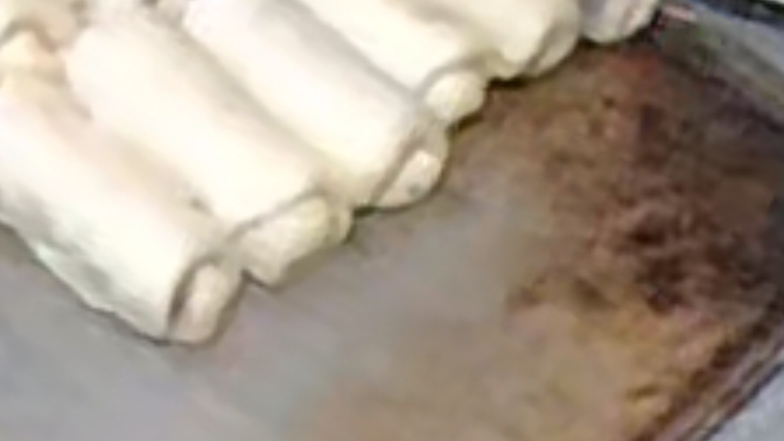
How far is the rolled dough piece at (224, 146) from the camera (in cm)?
60.2
